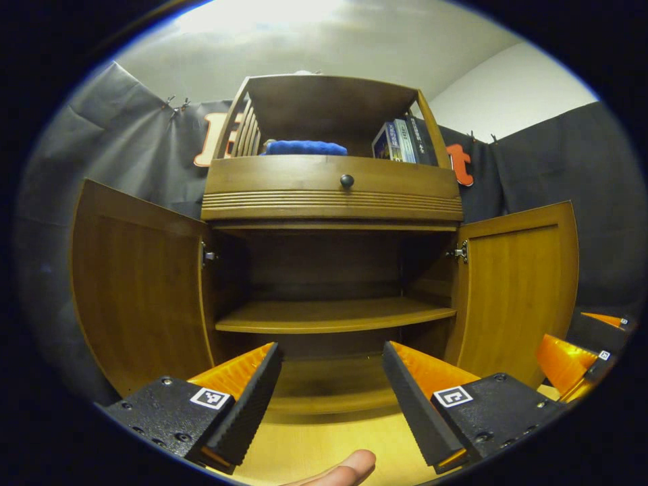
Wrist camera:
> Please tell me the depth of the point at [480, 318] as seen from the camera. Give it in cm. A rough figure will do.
31
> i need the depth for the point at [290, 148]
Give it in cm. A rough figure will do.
41
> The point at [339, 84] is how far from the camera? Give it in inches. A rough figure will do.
20
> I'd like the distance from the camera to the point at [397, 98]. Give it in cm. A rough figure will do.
55
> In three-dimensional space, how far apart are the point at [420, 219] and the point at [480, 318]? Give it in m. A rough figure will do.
0.26
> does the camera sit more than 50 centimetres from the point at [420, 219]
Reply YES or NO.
NO
